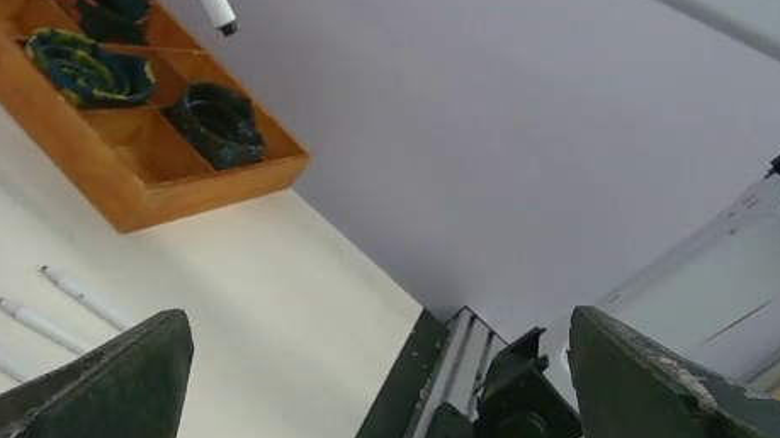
1. Estimate how far the white pen at pixel (x=62, y=280) sits to the left or right of the gripper tips. In millimeters, please. Digits only. Positive means right.
-212
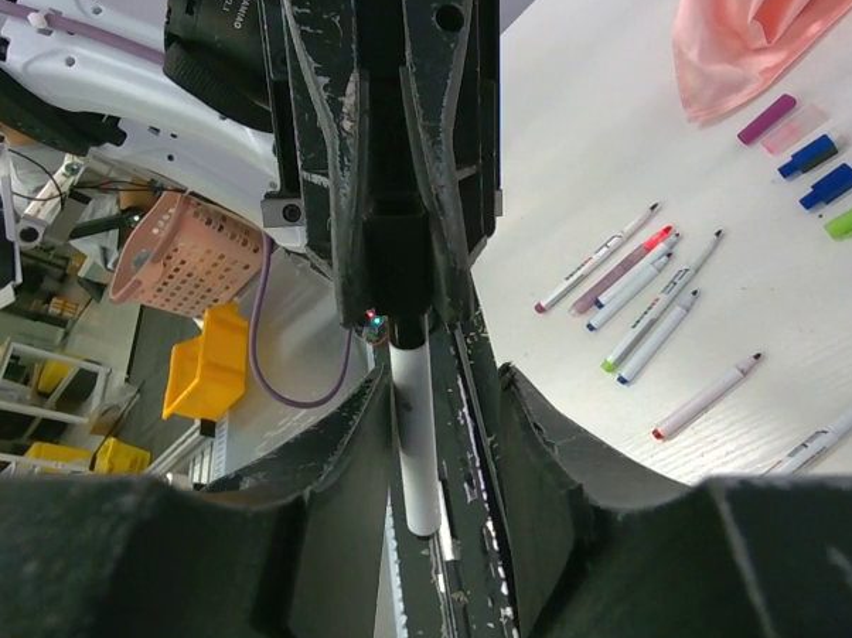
2. Estimate how far the white pen at pixel (x=614, y=242) sits to the left or right of the gripper tips. In millimeters, please. Digits only. Count right as positive.
+139
